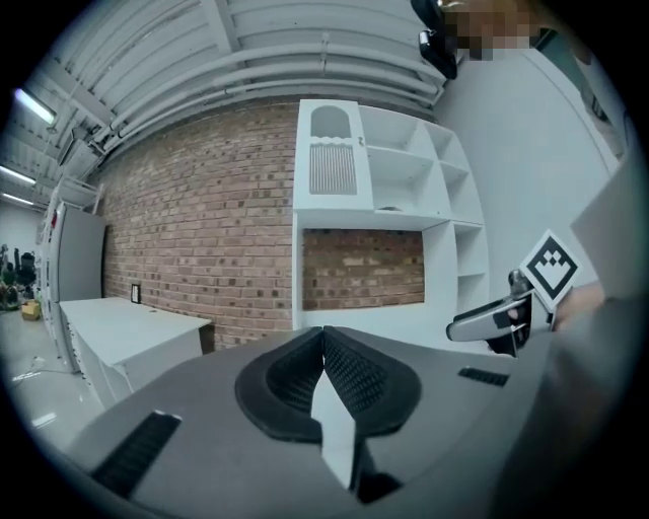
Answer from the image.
Input: I'm trying to tell which is farther from the camera, the spot at x=303, y=160 or the spot at x=340, y=292.
Output: The spot at x=340, y=292.
Input: How far away does the spot at x=292, y=179 sit from the point where this was shot?
Output: 88.4 centimetres.
Input: Could you tell me how far apart the spot at x=260, y=175 and the spot at x=257, y=178 really are?
Output: 2.8 centimetres.
Input: How much distance separates the camera from the spot at x=260, y=175?
Output: 87.5 centimetres.
